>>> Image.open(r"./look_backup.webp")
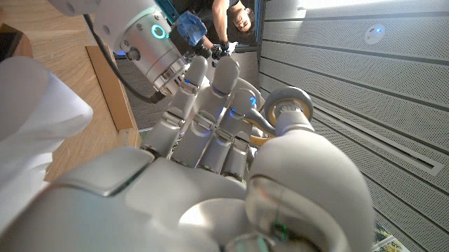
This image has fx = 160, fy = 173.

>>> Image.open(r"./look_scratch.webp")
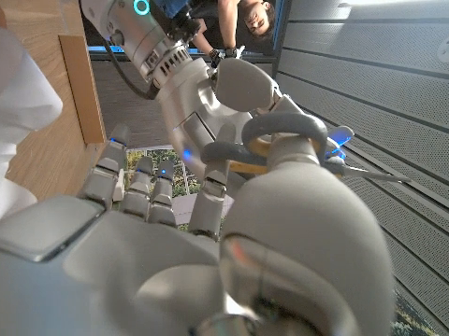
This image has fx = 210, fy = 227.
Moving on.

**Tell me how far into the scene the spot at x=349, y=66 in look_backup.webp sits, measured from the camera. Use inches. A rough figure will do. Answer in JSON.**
{"value_in": 47}

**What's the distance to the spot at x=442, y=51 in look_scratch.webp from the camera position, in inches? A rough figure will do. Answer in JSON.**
{"value_in": 44}

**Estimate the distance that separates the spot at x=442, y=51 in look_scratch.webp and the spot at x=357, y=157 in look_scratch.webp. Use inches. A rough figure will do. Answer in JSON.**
{"value_in": 24}

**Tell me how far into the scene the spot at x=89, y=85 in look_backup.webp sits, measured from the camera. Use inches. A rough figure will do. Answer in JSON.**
{"value_in": 16}

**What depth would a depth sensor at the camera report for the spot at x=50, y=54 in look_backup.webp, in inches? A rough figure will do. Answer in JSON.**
{"value_in": 11}

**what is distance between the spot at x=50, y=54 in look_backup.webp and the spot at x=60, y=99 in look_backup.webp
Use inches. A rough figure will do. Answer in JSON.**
{"value_in": 9}

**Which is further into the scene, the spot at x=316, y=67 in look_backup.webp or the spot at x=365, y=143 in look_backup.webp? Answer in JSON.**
{"value": "spot at x=316, y=67 in look_backup.webp"}

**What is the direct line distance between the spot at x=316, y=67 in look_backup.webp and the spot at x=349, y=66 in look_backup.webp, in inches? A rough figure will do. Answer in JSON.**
{"value_in": 12}

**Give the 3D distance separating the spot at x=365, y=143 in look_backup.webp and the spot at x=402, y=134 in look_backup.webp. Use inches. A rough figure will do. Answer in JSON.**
{"value_in": 9}

